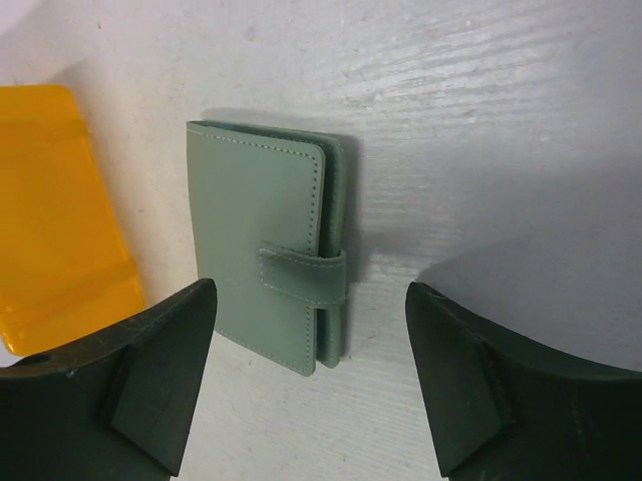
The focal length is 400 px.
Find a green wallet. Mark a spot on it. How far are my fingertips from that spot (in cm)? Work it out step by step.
Where the fingertips would meet: at (311, 288), depth ≈ 14.9 cm
Green wallet: at (256, 241), depth ≈ 16.3 cm
Ahead = object depth - fingertip depth = 16.3 - 14.9 = 1.4 cm
Right of the fingertips ≈ -2.3 cm
Down from the fingertips ≈ -1.8 cm
Straight-line distance = √(ahead² + right² + down²) = √(1.4² + (-2.3)² + (-1.8)²) = 3.2 cm
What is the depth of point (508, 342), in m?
0.09
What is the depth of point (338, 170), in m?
0.14
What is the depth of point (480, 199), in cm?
12.5
